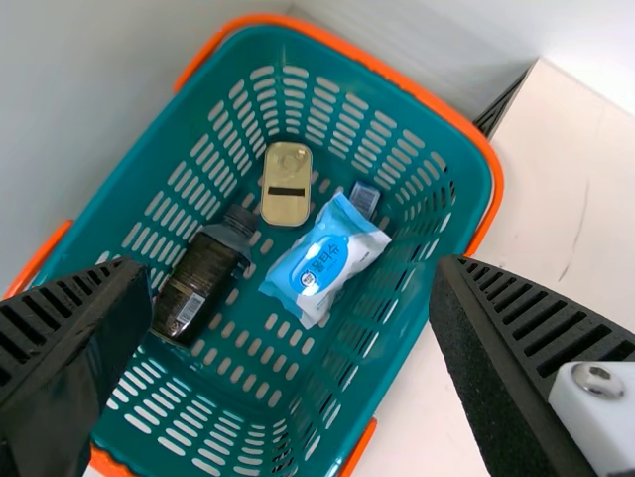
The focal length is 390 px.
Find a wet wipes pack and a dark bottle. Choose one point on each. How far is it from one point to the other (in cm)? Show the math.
Wet wipes pack: at (342, 243), depth ≈ 42.4 cm
Dark bottle: at (216, 253), depth ≈ 41.4 cm
Gap across the image ≈ 13.6 cm
Depth gap = 42.4 - 41.4 = 1.0 cm
Total distance = √(gap across the image² + depth gap²) = √(13.6² + 1.0²) = 13.6 cm
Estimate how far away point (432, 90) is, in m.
0.527
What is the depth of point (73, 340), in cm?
7.8
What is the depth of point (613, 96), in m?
0.394
